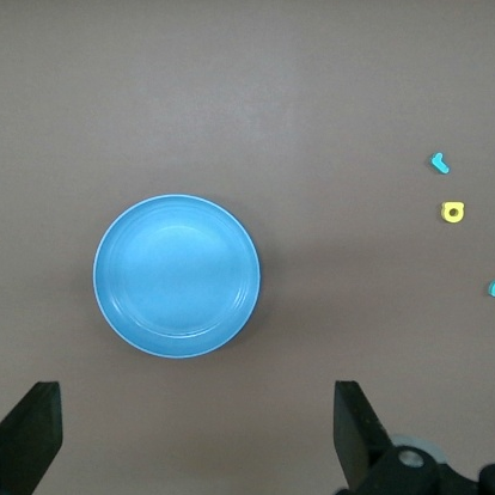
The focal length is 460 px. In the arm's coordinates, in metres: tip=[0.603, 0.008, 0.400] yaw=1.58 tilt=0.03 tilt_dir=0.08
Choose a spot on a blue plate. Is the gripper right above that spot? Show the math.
Blue plate: at (175, 258)
Where the gripper would land: (219, 228)
Gap right in the picture: about -0.055 m
Gap up in the picture: about -0.036 m
Picture right, in the arm's axes = (cos(yaw), sin(yaw)) = (cos(1.58), sin(1.58)) = (-0.009, 1.000)
Picture up, in the arm's axes = (-sin(yaw), cos(yaw)) = (-1.000, -0.009)
Move = gap right * picture right + gap up * picture up = -0.055 * (-0.009, 1.000) + (-0.036) * (-1.000, -0.009) = (0.036, -0.055) m
Target = tip + move = (0.603, 0.008) + (0.036, -0.055) = (0.639, -0.047) m
Length of the move = sqrt(0.036^2 + (-0.055)^2) = 0.066 m
Lined up (within 0.02 m)? 0.066 >= 0.02, so no
